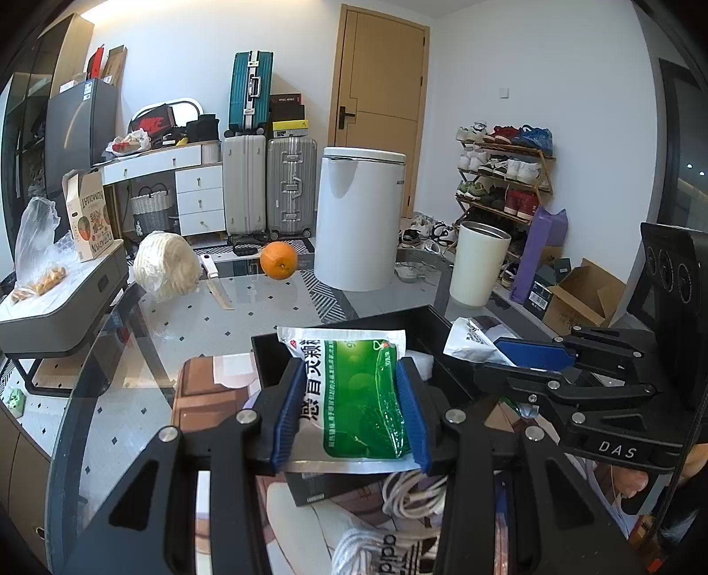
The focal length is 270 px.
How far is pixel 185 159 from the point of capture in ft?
4.50

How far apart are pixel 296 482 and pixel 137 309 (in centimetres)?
38.3

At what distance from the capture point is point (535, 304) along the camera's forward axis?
1.24 metres

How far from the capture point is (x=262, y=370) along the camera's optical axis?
191 millimetres

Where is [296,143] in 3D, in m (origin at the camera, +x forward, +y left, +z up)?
(1.589, 0.378, 1.003)

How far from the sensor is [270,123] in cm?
155.9

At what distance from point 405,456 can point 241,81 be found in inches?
78.71

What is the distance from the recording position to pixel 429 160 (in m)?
2.31

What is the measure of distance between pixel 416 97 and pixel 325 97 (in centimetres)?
90.3

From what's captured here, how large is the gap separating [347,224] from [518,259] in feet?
4.60

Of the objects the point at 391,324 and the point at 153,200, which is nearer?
the point at 391,324

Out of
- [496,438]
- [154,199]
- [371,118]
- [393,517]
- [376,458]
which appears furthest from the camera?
[371,118]

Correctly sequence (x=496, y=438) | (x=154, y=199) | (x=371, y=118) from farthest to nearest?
(x=371, y=118) > (x=154, y=199) > (x=496, y=438)

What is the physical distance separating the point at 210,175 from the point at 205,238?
1.545 ft

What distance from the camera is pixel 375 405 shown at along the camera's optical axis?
107 millimetres

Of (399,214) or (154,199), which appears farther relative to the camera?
(154,199)

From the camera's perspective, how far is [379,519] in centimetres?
14.4

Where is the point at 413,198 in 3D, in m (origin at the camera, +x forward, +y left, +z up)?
(2.639, -0.629, 0.986)

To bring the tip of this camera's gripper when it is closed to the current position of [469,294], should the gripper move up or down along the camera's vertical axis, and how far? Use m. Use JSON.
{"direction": "up", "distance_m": 0.034}

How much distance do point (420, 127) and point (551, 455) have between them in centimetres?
283.9

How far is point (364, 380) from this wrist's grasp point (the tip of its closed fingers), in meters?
0.02

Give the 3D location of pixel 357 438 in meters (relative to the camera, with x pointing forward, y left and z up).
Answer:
(0.097, -0.002, -0.057)

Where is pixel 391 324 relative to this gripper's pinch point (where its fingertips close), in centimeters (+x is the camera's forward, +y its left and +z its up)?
(12.5, -3.7, 0.5)

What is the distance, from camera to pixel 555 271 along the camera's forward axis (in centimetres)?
112.3

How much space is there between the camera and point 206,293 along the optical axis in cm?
39.0

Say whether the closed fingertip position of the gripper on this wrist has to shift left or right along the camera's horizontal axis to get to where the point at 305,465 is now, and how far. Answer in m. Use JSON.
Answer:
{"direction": "left", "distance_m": 0.018}

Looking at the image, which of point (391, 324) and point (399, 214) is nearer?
point (391, 324)
